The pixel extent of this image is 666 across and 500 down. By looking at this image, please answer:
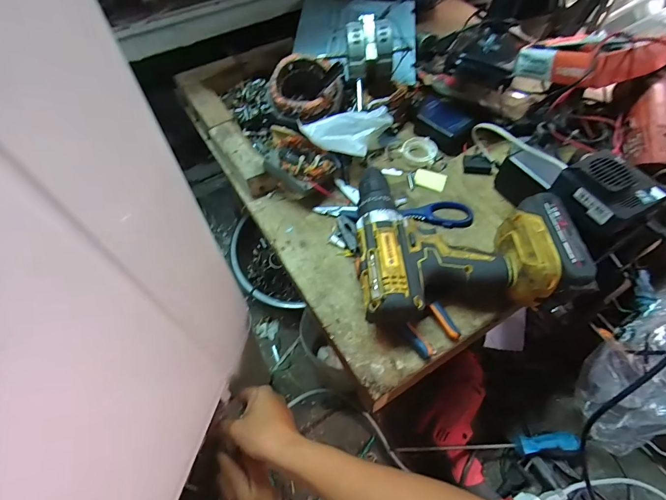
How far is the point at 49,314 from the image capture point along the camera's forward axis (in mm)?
156

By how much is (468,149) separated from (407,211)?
14.5cm

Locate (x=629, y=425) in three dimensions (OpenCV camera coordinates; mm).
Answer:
(437, 259, 514)

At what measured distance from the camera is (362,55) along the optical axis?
49.8cm

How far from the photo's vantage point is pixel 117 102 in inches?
6.77

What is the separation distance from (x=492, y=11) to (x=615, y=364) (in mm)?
597

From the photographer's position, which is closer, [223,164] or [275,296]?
[223,164]

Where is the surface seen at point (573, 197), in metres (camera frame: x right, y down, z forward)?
(0.251, -0.055, 0.363)

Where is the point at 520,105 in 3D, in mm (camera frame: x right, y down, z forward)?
(307, -237, 570)

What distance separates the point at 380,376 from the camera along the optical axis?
0.347 meters

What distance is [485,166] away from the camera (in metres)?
0.486

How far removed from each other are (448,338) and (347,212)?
191mm

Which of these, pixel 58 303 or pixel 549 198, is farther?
pixel 549 198

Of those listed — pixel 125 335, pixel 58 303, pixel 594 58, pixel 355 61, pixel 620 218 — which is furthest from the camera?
pixel 355 61

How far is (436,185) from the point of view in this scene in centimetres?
48.4

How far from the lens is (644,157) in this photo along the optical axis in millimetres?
445

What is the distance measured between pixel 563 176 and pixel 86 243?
420 mm

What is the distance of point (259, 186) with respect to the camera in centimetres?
47.1

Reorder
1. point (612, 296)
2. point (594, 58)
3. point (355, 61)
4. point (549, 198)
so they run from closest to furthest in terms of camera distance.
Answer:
point (549, 198) < point (594, 58) < point (355, 61) < point (612, 296)

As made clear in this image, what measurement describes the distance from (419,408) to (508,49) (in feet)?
2.057

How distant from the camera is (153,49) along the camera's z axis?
0.594m

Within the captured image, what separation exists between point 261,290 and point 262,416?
12.88 inches

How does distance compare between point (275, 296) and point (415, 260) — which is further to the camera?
point (275, 296)
